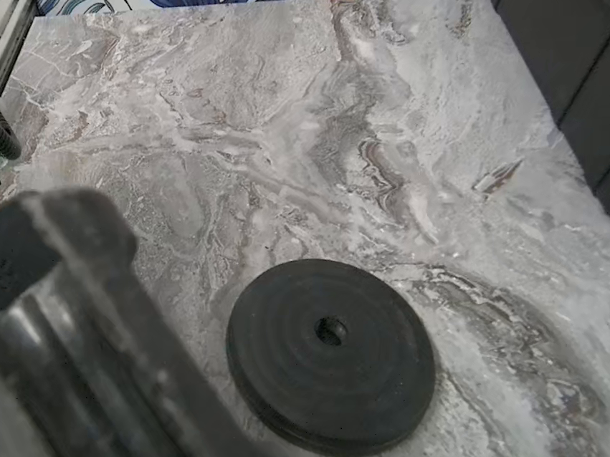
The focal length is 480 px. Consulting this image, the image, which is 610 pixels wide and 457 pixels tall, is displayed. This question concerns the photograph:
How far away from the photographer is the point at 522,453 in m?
0.285

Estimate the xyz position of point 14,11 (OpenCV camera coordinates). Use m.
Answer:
(-0.341, -0.248, 0.507)

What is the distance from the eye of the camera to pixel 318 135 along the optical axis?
1.409ft

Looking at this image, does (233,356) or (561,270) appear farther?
(561,270)

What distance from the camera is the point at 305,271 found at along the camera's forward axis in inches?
12.29

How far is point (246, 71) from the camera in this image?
48.2 cm

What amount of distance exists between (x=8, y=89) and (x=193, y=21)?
0.723ft

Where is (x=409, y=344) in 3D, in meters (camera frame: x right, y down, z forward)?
(0.051, 0.058, 0.291)

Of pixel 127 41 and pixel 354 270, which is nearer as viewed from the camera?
pixel 354 270

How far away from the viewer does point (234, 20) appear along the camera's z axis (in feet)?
1.786

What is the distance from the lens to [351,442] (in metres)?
0.256

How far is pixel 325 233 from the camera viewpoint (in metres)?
0.359

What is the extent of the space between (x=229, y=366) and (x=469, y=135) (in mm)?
280

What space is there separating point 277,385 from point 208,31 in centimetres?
39.3

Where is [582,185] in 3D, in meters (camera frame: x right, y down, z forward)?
(0.183, -0.028, 0.427)

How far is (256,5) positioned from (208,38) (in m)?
0.088

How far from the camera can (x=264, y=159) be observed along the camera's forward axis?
40.1cm

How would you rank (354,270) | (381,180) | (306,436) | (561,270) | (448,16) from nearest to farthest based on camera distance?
1. (306,436)
2. (354,270)
3. (561,270)
4. (381,180)
5. (448,16)

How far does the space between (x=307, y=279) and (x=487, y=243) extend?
0.133 metres

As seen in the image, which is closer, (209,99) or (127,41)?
(209,99)

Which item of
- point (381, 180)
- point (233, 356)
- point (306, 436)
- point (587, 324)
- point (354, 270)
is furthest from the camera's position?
point (381, 180)

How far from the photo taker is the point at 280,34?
0.534 metres

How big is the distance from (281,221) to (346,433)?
0.147 m
